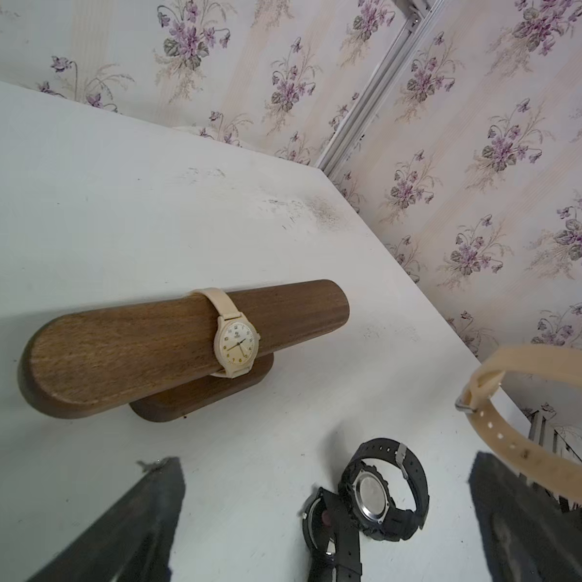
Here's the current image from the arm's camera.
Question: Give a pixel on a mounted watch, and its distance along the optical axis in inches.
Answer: (x=236, y=342), 9 inches

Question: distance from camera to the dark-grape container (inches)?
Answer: I can't tell, because I don't see any dark-grape container.

